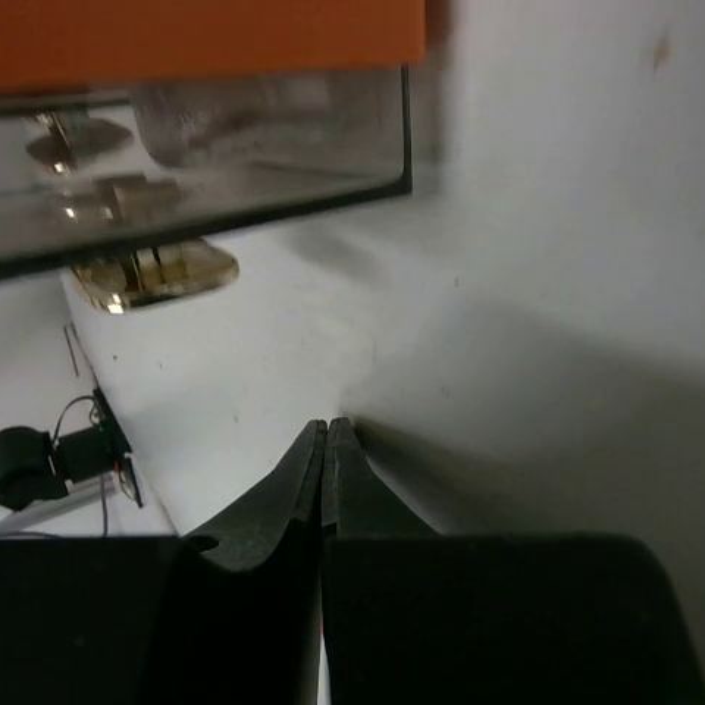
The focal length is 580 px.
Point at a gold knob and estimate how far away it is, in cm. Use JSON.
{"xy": [157, 272], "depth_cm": 10.0}
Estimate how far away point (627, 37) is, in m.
0.063
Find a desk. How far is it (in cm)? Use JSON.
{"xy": [583, 293], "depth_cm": 7.8}
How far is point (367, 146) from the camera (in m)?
0.094
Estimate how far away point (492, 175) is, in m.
0.085
